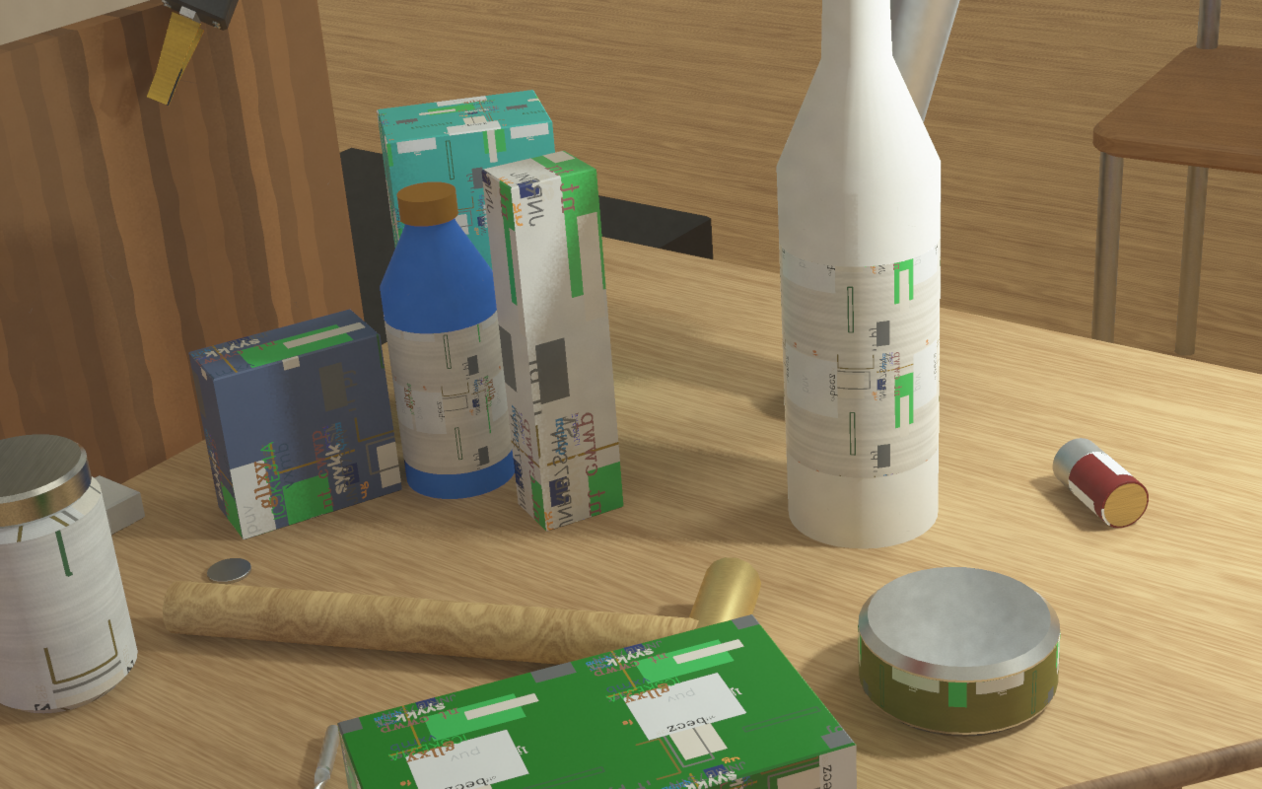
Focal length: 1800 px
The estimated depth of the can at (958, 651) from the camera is 74.5 cm.
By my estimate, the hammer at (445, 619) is 81.5 cm from the camera.
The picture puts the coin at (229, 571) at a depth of 90.8 cm.
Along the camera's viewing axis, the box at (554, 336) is 88.4 cm out.
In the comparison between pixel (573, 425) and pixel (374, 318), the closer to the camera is pixel (573, 425).
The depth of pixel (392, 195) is 96.6 cm.
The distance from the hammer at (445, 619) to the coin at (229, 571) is 15.0 cm.
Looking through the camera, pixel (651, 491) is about 95.6 cm away.
